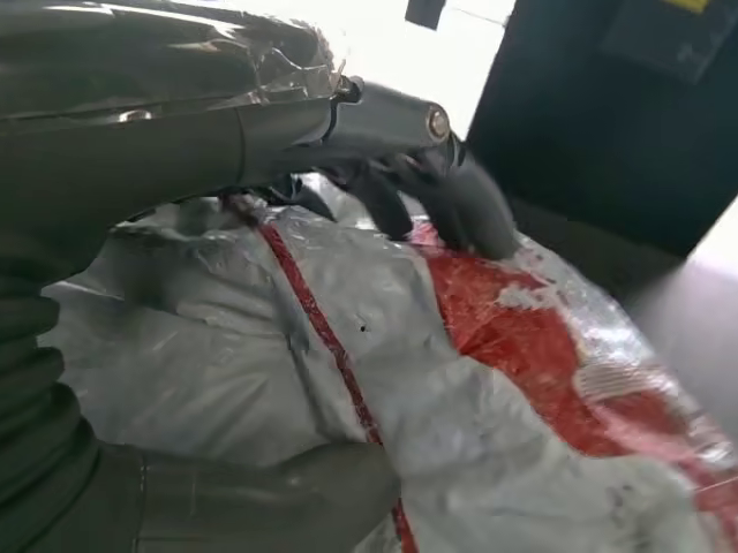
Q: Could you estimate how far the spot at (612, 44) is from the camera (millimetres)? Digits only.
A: 243
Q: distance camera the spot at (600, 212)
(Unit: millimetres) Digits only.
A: 299
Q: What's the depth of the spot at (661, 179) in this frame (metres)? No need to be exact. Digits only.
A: 0.27
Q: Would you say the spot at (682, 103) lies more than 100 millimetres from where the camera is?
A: Yes.
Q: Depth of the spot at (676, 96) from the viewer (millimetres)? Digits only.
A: 246
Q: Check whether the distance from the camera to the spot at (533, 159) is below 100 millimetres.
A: No.
